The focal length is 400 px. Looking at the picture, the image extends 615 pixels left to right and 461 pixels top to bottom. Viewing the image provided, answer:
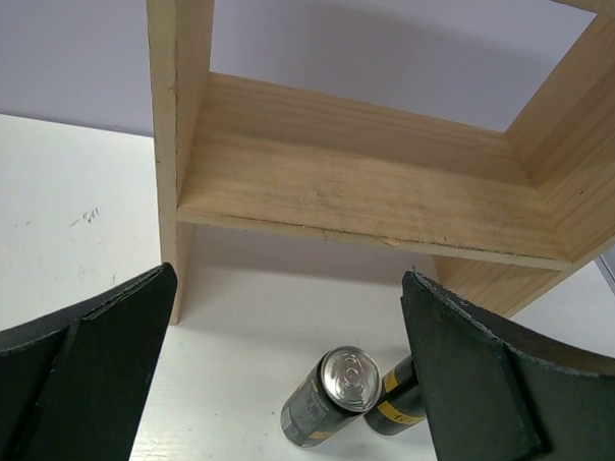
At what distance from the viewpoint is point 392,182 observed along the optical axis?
0.389 meters

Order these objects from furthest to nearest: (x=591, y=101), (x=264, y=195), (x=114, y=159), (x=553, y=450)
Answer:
(x=114, y=159), (x=591, y=101), (x=264, y=195), (x=553, y=450)

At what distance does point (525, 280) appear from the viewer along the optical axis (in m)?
0.440

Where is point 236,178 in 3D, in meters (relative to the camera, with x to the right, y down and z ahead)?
(-0.060, -0.044, 0.340)

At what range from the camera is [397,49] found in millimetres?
547

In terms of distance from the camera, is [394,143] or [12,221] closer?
[394,143]

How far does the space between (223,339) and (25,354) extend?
0.417 metres

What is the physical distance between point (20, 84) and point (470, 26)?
635 millimetres

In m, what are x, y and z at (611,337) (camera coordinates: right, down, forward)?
(0.481, 0.169, 0.629)

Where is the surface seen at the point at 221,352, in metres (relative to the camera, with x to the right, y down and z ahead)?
(-0.100, 0.142, 0.461)

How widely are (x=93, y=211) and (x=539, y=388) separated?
0.573 m

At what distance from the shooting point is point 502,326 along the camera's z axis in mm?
93

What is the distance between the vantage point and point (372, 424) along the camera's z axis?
0.445 metres

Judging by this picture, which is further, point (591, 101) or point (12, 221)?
point (12, 221)

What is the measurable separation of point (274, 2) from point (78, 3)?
0.242 metres

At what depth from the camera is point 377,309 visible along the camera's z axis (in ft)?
1.805

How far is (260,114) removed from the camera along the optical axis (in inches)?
15.80

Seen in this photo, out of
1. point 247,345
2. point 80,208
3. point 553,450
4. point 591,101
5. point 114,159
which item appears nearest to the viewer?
point 553,450

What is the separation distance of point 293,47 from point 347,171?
9.95 inches

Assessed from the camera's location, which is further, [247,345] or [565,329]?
[565,329]

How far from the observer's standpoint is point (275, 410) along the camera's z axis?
0.437 m

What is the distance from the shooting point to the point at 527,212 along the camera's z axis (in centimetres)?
41.6

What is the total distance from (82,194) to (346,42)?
1.367 feet
